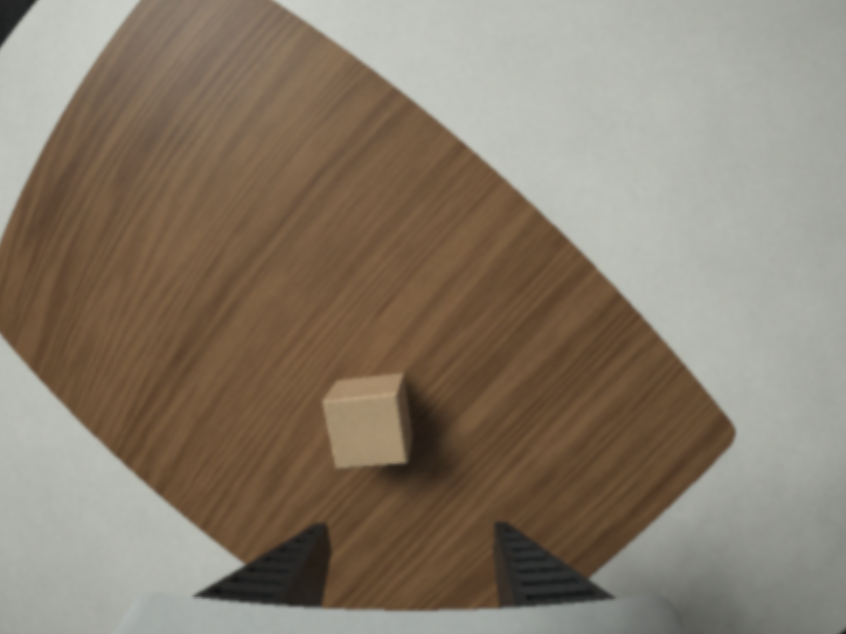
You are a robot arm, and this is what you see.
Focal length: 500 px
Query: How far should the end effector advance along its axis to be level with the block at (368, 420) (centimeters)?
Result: It's 9.8 centimeters.
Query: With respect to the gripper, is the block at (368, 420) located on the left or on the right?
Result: Pretty sure it's left.
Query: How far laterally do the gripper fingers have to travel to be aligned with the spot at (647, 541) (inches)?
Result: About 5.4 inches right.
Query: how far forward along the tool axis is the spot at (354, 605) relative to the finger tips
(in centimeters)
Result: 12.7 centimeters ahead.
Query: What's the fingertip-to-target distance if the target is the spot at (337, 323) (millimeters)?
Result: Estimated at 145 millimeters.
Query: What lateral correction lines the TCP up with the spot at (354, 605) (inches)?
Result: About 2.0 inches left, I think.
